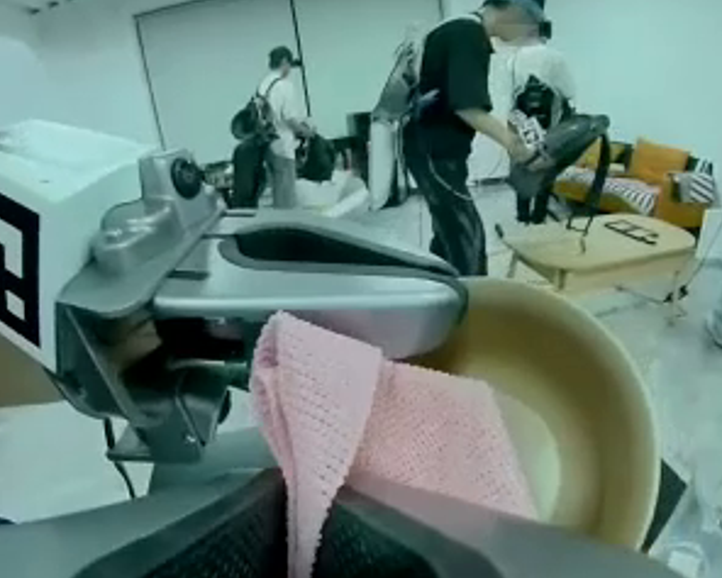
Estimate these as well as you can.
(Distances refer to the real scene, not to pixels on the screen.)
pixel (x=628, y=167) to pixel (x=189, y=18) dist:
4.6 m.
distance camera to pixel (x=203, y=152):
3.9 m.
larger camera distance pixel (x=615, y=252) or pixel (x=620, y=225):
Pixel (x=620, y=225).
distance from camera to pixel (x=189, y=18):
3.2 m.
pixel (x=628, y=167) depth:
2.9 m.
